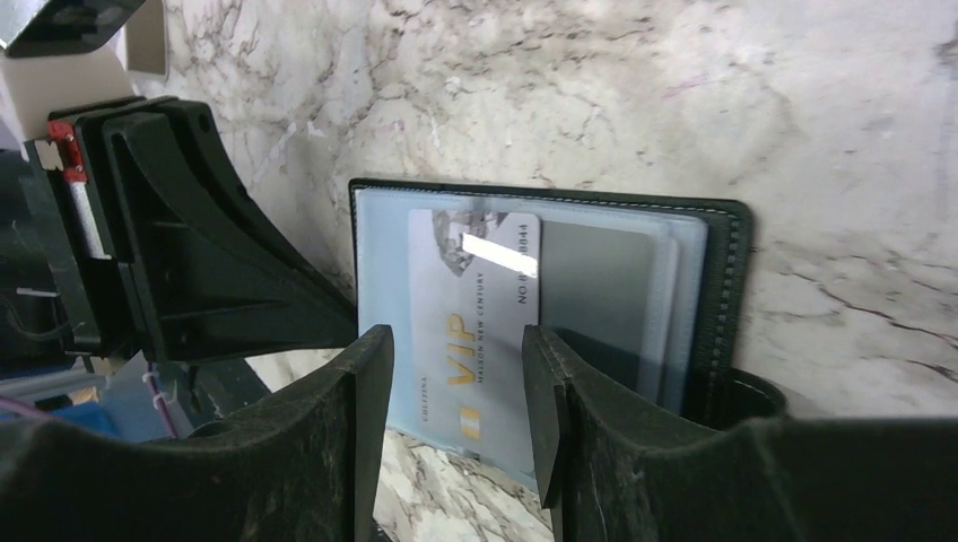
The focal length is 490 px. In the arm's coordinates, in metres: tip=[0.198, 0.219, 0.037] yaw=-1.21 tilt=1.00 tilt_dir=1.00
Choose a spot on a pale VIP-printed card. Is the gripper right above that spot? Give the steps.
Pale VIP-printed card: pixel (473, 248)
Spot straight below the gripper: (500, 323)
Offset right in the image: about -0.010 m
Offset up in the image: about 0.025 m
Image right, in the arm's axes = (cos(yaw), sin(yaw)) = (cos(-1.21), sin(-1.21)) = (0.353, -0.936)
Image up, in the arm's axes = (-sin(yaw), cos(yaw)) = (0.936, 0.353)
Move = offset right * image right + offset up * image up = -0.010 * (0.353, -0.936) + 0.025 * (0.936, 0.353) = (0.020, 0.018) m
New position = tip + move = (0.198, 0.219) + (0.020, 0.018) = (0.218, 0.237) m
Length of the move = sqrt(0.020^2 + 0.018^2) = 0.027 m
Lined up (within 0.02 m)? 0.027 >= 0.02, so no
